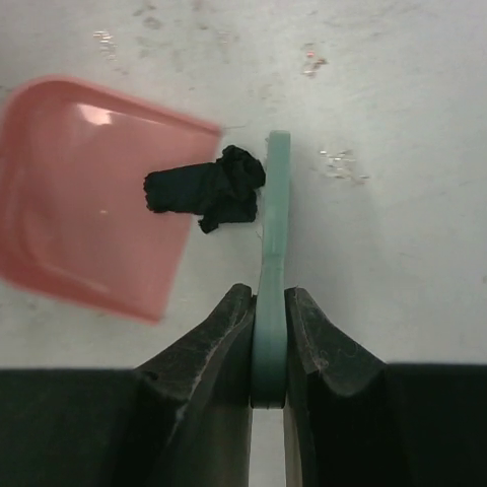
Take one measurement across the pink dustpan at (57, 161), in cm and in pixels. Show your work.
Actual size ≈ 14.9 cm
Opposite edges: (17, 286), (83, 83)
Size in the image = √((83 - 17)² + (286 - 83)²) = 213 px
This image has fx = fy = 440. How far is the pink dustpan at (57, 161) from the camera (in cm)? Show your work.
Depth = focal length × actual size / size in the image = 440 × 14.9 / 213 = 30.8 cm
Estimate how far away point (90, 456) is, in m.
0.029
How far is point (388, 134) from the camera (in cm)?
28.8
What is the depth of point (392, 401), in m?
0.032
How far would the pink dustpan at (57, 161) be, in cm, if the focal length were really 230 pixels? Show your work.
Depth = focal length × actual size / size in the image = 230 × 14.9 / 213 = 16.1 cm
